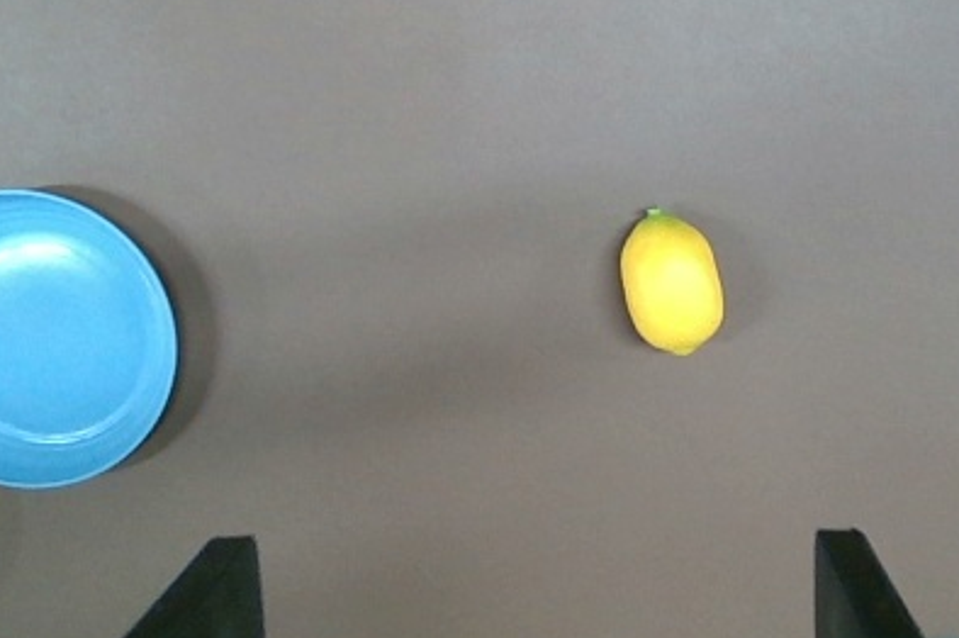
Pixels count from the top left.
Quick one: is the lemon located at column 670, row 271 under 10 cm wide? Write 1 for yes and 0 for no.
1

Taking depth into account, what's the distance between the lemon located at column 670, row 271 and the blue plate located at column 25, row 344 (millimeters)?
426 mm

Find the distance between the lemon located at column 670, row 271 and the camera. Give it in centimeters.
55.3 cm

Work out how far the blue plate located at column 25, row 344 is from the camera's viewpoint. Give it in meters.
0.613 m

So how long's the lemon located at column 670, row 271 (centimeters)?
9.0 cm

